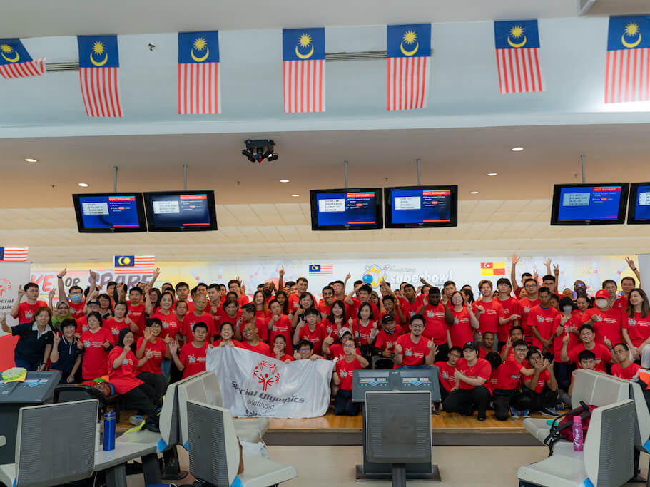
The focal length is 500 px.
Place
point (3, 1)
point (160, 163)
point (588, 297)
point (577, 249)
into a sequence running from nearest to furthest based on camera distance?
1. point (3, 1)
2. point (160, 163)
3. point (588, 297)
4. point (577, 249)

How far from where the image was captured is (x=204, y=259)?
662 inches

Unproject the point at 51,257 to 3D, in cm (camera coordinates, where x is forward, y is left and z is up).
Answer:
(1743, 936, -46)

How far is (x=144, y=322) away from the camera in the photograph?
7.23 metres

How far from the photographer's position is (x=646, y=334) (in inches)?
248

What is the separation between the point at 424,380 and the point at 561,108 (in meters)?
3.09

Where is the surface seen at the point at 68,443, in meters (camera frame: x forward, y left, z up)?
(3.33, 1.68, -1.31)

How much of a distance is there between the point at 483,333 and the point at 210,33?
5.12 m

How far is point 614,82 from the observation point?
4.24 metres

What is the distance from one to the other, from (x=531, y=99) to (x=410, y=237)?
30.1 ft

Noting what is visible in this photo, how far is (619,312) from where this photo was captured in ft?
21.3

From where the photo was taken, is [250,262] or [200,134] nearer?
[200,134]

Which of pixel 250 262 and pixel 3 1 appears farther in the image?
pixel 250 262

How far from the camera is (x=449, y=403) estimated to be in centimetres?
605

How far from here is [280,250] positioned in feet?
51.5

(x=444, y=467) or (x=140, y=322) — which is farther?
(x=140, y=322)

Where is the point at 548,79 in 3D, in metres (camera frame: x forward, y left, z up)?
(5.07, -2.28, 1.68)

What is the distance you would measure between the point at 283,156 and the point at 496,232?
9.08m

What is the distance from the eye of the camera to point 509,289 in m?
7.04

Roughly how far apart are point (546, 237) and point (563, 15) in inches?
426

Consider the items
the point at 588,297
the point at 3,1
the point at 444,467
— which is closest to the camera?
the point at 3,1

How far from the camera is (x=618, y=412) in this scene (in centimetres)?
328

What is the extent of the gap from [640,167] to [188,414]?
6.28 m
